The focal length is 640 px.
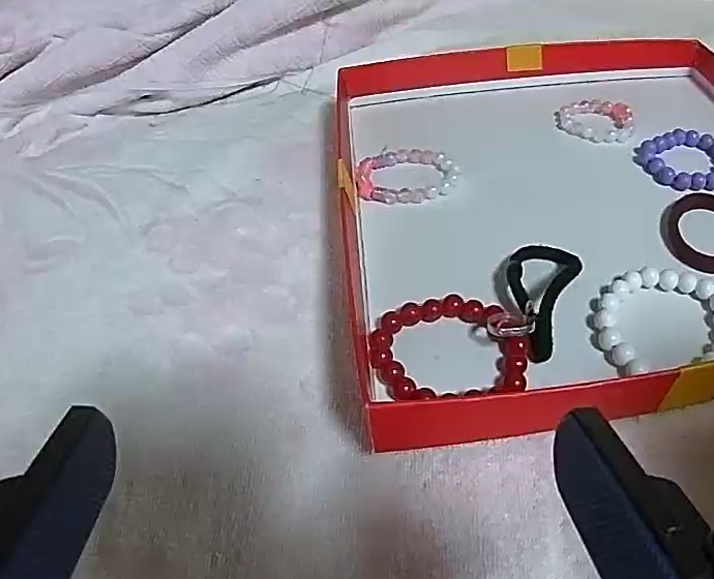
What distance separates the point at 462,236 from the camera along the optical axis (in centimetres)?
30.7

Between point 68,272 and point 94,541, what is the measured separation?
0.17 m

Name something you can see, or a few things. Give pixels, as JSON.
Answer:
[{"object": "shallow red tray", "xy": [547, 416]}, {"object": "purple bead bracelet", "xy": [684, 158]}, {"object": "dark maroon ring", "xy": [711, 233]}, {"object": "white bead bracelet", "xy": [661, 316]}, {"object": "red bead bracelet", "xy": [449, 348]}, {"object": "black hair tie", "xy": [540, 296]}]

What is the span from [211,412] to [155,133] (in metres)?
0.27

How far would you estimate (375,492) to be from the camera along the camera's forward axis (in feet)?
0.73

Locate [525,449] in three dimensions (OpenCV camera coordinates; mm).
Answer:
(63, 61, 229)

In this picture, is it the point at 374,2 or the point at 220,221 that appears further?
the point at 374,2

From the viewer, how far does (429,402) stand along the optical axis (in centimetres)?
20.9

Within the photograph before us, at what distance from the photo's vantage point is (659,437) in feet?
0.72

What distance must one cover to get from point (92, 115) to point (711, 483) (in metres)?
0.50

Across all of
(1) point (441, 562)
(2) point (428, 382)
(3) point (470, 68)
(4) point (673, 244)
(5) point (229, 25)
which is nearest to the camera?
(1) point (441, 562)

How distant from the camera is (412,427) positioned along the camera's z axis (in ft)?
0.72

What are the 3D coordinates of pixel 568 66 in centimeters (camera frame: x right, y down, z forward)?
(14.7, -15.1, 40.0)

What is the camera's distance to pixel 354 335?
241mm

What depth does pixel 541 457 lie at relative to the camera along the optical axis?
22.5 centimetres

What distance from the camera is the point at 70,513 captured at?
3.64 inches

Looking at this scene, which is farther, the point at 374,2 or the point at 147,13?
the point at 374,2

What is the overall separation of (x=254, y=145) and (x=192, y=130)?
0.07 m
